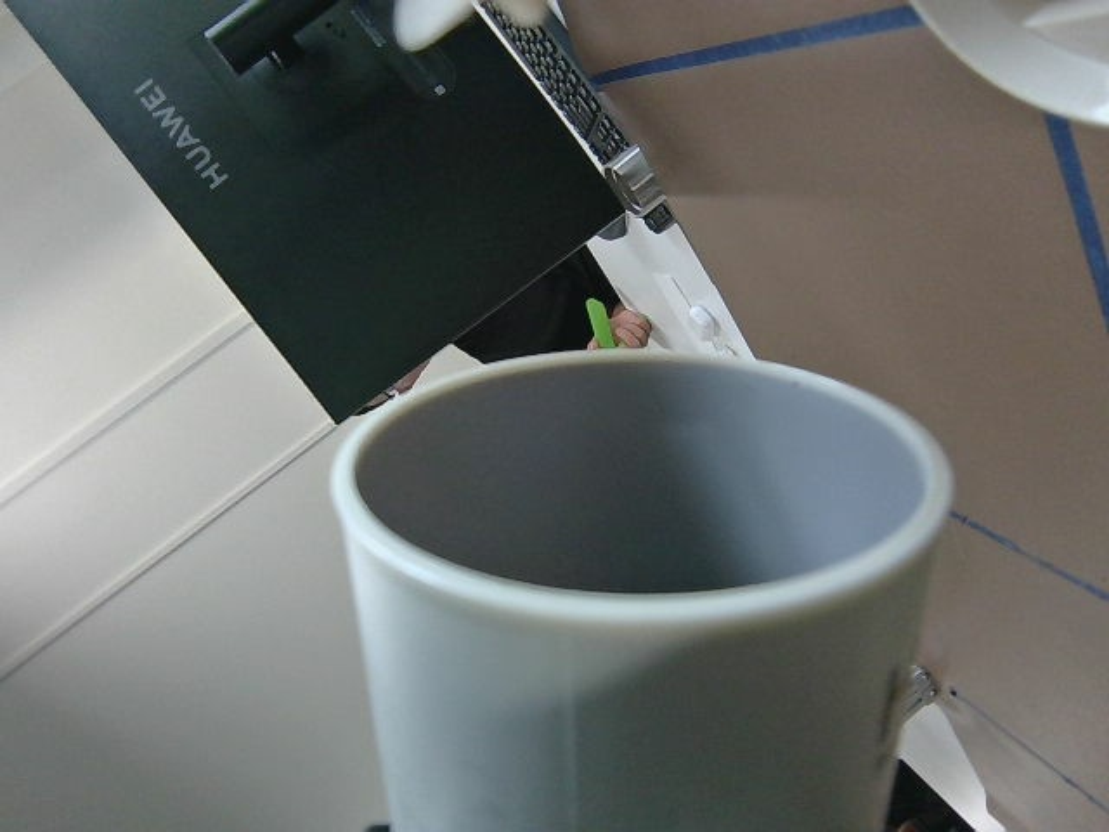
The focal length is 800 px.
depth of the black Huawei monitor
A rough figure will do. About 27 inches
